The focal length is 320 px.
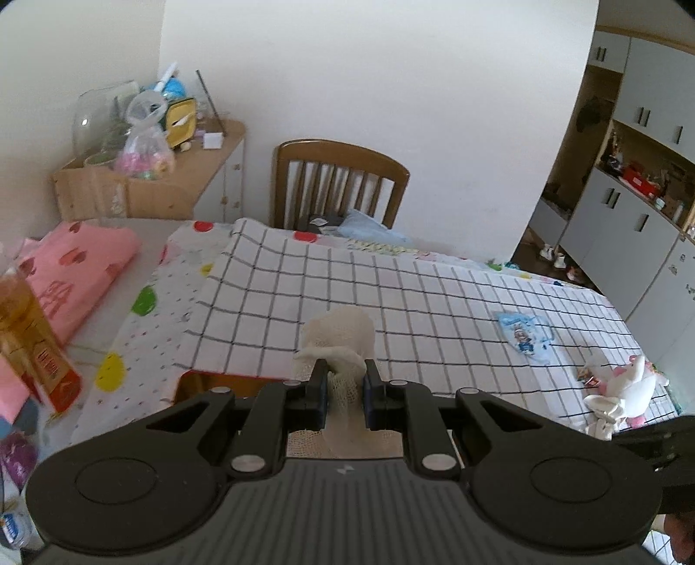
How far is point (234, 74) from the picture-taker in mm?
866

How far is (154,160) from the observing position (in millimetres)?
569

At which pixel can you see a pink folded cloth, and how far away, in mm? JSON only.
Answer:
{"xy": [74, 270], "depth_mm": 364}

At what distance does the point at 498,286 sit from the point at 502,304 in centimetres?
5.5

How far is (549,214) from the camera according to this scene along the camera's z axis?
250.9cm

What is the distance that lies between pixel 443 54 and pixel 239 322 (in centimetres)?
108.8

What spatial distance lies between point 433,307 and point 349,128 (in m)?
0.816

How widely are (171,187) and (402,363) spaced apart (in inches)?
19.47

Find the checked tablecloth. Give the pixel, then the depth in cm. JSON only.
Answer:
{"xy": [391, 304], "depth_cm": 47.4}

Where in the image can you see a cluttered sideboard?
(174,174)

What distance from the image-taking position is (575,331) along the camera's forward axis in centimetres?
51.4

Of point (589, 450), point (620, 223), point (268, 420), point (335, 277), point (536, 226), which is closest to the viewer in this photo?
point (589, 450)

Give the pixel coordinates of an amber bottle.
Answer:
(31, 339)

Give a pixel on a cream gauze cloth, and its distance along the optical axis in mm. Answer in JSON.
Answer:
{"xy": [341, 337], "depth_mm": 143}

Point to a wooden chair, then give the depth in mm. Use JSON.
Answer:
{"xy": [339, 183], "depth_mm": 1122}

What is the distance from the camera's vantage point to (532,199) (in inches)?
49.88

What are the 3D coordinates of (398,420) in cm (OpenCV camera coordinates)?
(1.7, 4.0, 9.4)

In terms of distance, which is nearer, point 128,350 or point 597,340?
point 128,350

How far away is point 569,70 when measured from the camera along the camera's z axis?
864mm

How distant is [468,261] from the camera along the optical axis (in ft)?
2.028

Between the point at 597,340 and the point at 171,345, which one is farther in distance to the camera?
the point at 597,340

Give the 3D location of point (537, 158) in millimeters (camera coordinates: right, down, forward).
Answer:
(827, -565, 1136)

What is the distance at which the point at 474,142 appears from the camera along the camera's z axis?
1.091 meters
